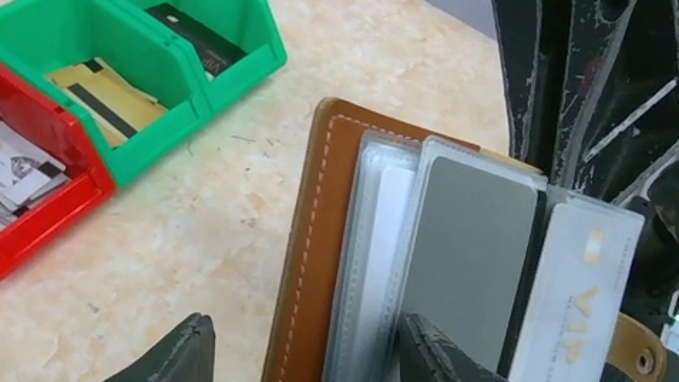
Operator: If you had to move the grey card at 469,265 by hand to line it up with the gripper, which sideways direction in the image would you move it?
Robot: left
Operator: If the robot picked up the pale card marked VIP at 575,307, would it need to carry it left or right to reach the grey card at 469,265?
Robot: left
